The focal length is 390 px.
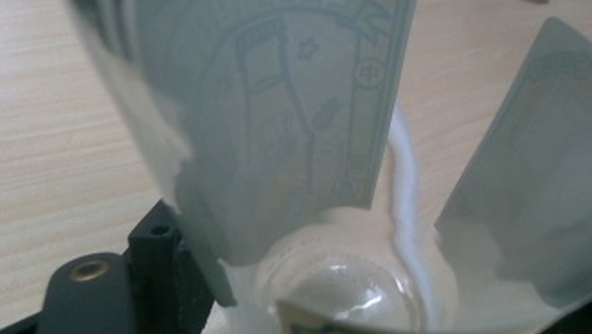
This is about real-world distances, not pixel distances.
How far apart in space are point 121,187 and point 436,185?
0.490ft

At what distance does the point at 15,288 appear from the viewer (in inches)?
5.59

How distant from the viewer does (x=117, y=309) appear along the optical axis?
5.7 centimetres

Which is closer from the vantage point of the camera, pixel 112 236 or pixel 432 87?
pixel 112 236

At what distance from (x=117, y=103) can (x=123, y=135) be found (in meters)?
0.027

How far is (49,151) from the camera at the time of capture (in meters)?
0.183

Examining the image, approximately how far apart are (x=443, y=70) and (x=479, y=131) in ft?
0.200

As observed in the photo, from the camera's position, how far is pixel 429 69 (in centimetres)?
26.8

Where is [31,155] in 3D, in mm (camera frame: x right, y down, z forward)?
(-118, -5, 180)

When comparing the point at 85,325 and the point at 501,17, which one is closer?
the point at 85,325

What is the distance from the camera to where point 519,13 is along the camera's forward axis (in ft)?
1.149

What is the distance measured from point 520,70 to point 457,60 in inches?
1.94

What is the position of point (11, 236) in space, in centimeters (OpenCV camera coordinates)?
(-10.8, 2.6, 15.5)

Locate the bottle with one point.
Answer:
(296, 126)

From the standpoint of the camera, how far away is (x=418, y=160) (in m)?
0.206

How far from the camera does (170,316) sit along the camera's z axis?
0.070 m

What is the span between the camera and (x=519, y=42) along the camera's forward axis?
31.2 cm
